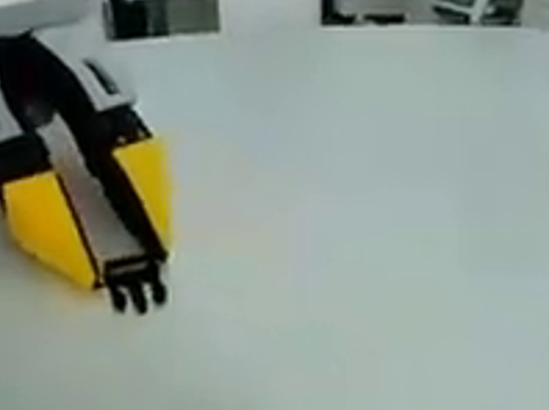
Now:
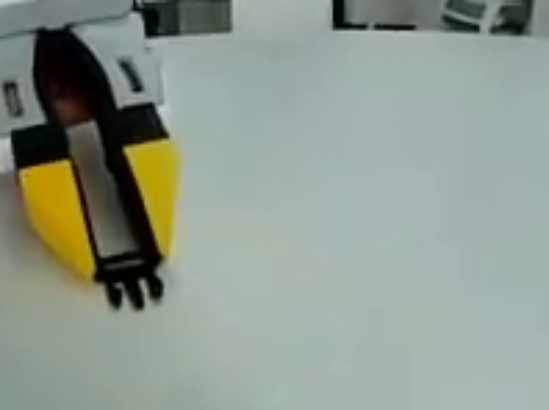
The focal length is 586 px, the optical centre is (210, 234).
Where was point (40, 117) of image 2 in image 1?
[15, 129]
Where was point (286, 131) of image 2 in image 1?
[277, 133]
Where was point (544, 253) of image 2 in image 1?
[547, 259]
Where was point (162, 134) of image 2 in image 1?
[145, 134]
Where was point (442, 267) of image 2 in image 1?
[441, 278]
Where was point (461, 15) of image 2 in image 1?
[451, 4]
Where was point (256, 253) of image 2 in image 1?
[247, 267]
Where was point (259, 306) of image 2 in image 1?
[250, 326]
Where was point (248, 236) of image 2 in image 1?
[238, 249]
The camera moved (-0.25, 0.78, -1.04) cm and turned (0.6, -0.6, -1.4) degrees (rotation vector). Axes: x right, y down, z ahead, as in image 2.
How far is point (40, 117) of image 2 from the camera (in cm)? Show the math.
Same point in image 1: (15, 129)
Lens distortion: too large to triangulate
Depth ≈ 24.1 cm
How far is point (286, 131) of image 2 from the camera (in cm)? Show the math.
Same point in image 1: (277, 133)
Lens distortion: small
With the camera's turn undone = (277, 133) rotated by (-0.6, 0.6, 1.4) degrees = (285, 141)
Parallax in y = 141 − 131 = 10 px
Pixels from centre = 141 − 234 = -93 px
Depth = (focal length × move down − pixels from centre × move ahead) / parallax = (586 × 0.78 − (-93) × (-1.04)) / 10 = (457.08 − 96.72) / 10 = 360.36 / 10 = 36.0 cm
